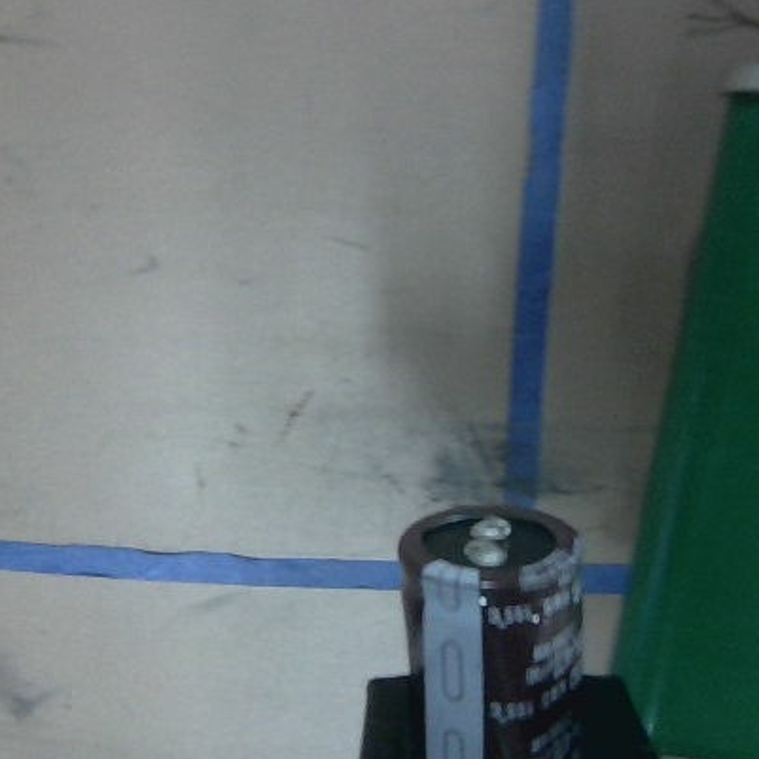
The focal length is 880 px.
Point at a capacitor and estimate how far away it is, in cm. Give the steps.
Position in the image: (493, 614)
Edge pixels: (422, 682), (579, 676)
Apparent size = sqrt((579 - 422)**2 + (682 - 676)**2) = 157 px
Physical size ~ 2.6 cm
Depth = focal length * physical size / apparent size = 880 * 2.6 / 157 = 14.6 cm
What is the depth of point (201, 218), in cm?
25.4
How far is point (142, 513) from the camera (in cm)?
27.7
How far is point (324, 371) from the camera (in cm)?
26.3
